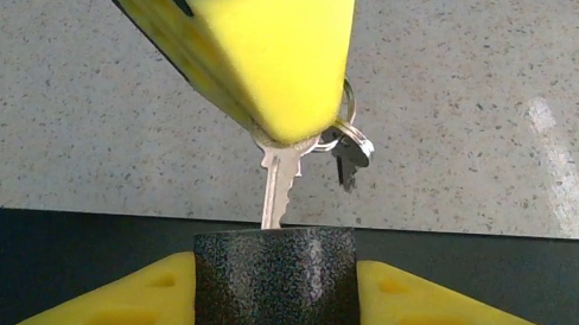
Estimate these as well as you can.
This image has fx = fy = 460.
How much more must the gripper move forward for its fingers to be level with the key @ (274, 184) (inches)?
0.6
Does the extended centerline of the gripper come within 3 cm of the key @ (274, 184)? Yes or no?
yes
